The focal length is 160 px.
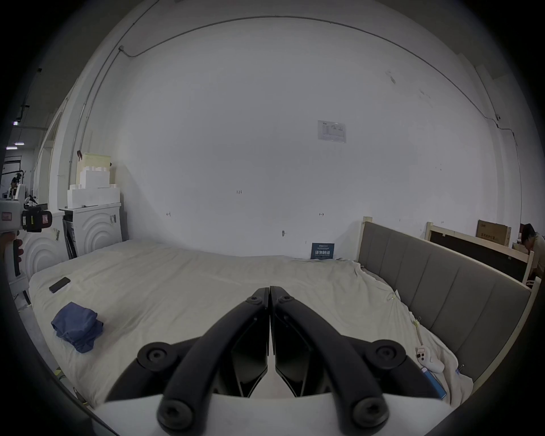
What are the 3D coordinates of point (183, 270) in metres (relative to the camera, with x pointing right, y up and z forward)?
(-0.515, -0.298, 0.806)

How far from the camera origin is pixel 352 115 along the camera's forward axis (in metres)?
1.02

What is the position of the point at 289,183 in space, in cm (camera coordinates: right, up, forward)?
(12.3, 25.2, 113.0)

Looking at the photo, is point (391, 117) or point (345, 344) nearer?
point (345, 344)

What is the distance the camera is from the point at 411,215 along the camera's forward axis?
3.620 ft

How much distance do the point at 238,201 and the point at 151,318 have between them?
3.036ft

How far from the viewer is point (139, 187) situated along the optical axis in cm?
119.1

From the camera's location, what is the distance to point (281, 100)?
1037mm

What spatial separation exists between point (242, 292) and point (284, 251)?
0.57 metres

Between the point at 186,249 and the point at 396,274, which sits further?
the point at 186,249

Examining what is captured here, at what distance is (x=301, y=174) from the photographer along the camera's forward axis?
1117 mm

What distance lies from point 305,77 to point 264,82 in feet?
1.13

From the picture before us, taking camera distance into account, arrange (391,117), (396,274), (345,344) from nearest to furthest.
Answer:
(345,344) < (396,274) < (391,117)

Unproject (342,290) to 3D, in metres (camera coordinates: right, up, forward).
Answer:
(0.335, -0.346, 0.677)

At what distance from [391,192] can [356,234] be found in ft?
1.54

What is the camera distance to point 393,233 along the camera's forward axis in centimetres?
69.8

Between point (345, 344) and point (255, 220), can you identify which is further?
point (255, 220)

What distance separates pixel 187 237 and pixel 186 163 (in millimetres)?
605

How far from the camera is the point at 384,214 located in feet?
3.67

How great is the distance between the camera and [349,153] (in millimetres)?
1073

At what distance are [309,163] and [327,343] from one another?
3.841 feet

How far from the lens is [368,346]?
48 millimetres

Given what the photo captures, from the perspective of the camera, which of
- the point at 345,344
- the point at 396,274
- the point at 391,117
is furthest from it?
the point at 391,117
